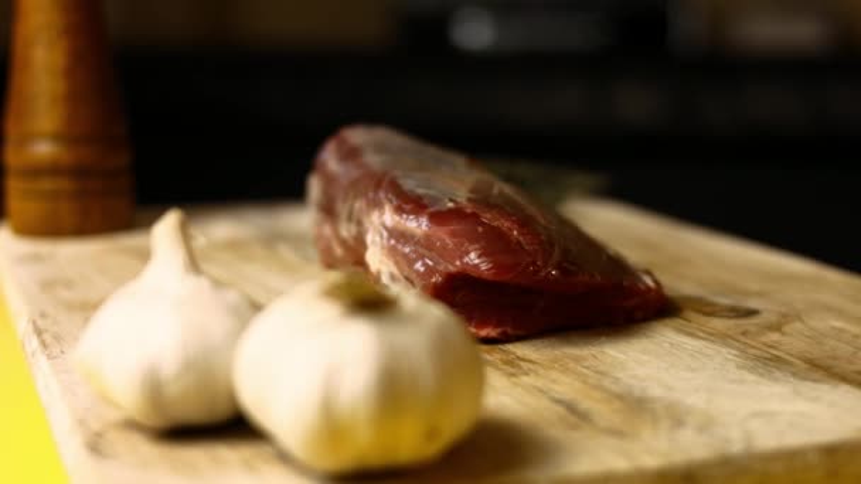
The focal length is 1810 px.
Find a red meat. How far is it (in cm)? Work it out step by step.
Position in the image: (465, 239)
Edges: (312, 171), (652, 316)
Apparent span = √((652 − 312)² + (316 − 171)²) = 370 px
Real span ≈ 11.6 cm
Distance from the camera = focal length × real span ÷ apparent span = 1810 × 11.6 ÷ 370 = 56.7 cm
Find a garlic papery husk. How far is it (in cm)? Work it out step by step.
Position in the image: (358, 377)
Edges: (234, 363), (480, 391)
Apparent span = √((480 − 234)² + (391 − 363)²) = 248 px
Real span ≈ 5.8 cm
Distance from the camera = focal length × real span ÷ apparent span = 1810 × 5.8 ÷ 248 = 42.3 cm
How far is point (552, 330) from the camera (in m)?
0.56
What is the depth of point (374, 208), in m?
0.60
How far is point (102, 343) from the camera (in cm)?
46.1
